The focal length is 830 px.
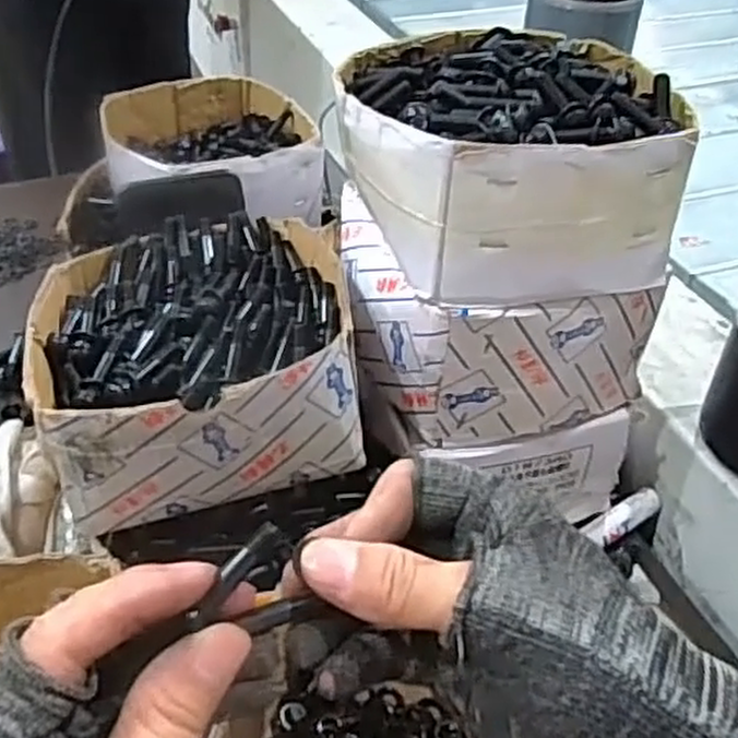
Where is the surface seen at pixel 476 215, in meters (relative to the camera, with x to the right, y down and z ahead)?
(0.046, -0.066, 0.352)

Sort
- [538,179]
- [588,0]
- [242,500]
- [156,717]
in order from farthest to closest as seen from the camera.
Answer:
[588,0] → [242,500] → [538,179] → [156,717]

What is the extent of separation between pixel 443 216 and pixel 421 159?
26 mm

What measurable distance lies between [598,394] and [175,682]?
0.268m

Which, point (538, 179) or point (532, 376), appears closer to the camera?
point (538, 179)

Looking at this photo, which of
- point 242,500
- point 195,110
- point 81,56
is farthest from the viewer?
point 81,56

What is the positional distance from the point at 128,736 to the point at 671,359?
0.400m

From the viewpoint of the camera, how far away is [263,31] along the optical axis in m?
1.153

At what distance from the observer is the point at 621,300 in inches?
15.85

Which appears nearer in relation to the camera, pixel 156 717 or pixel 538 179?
pixel 156 717

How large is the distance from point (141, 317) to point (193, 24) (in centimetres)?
157.7

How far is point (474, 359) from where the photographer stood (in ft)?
1.294

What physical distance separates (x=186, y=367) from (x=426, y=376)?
0.114 meters

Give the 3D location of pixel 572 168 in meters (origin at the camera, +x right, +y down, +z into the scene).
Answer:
(0.085, -0.085, 0.342)

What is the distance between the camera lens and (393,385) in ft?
1.414

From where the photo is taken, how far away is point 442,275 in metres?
0.367

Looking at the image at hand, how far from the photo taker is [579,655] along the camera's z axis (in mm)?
252

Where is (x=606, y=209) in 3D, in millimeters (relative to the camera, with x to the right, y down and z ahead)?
(104, -71, 361)

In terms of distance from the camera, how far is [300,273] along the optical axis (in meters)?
0.444

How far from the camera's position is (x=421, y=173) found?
350mm

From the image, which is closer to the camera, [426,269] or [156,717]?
[156,717]

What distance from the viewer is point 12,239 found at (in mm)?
734

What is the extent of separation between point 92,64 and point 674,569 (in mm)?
1136
